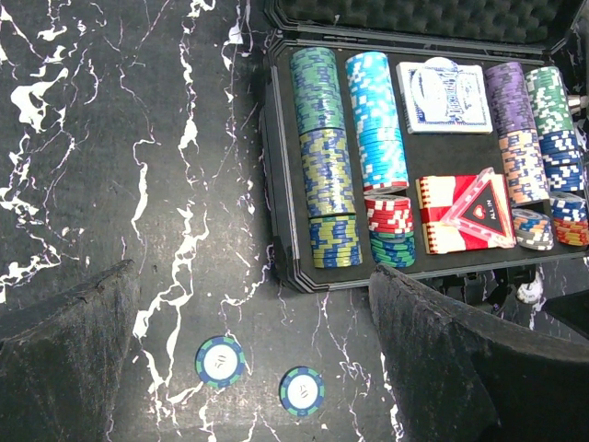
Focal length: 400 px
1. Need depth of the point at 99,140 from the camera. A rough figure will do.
about 0.31 m
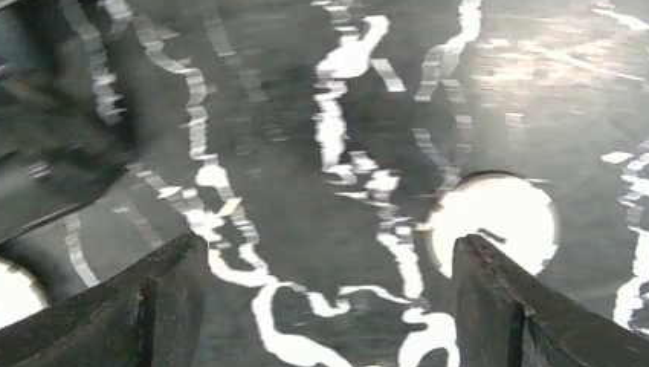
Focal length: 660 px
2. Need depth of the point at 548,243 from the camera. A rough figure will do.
about 0.21 m
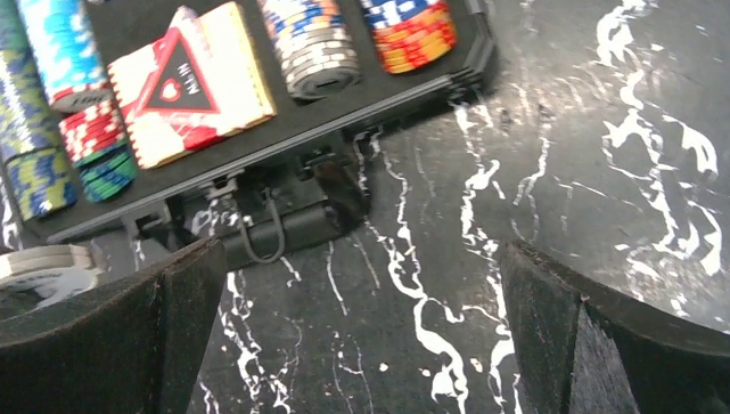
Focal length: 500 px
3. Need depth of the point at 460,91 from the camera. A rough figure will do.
about 0.26 m
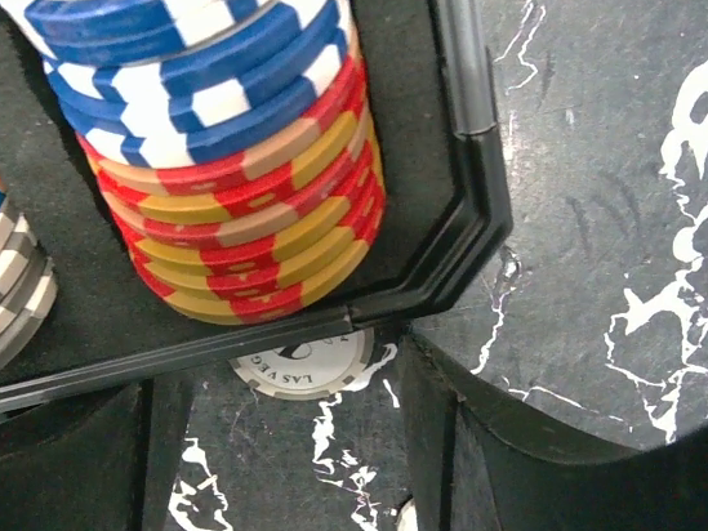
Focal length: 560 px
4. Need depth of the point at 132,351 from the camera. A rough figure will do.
about 0.09 m
